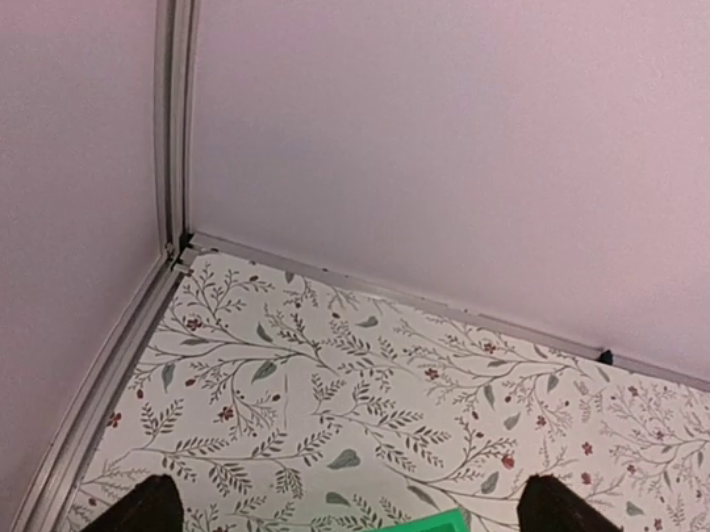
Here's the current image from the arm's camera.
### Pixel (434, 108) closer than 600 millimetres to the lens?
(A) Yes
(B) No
(A)

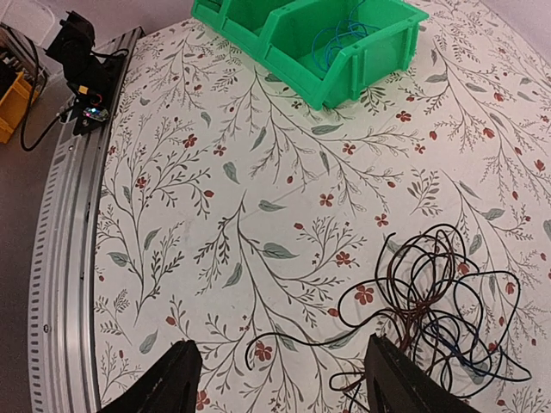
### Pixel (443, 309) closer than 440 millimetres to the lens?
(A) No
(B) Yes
(B)

